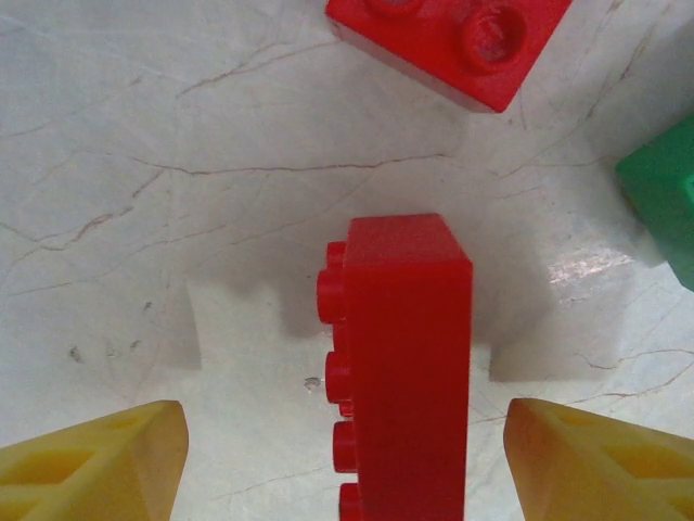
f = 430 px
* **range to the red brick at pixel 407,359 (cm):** 6.4
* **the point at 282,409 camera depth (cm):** 10.9
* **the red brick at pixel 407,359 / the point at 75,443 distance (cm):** 5.7
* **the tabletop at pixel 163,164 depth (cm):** 9.0
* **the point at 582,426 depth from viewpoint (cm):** 7.5
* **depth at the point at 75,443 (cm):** 7.1
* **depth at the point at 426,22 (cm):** 6.1
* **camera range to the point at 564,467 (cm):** 7.0
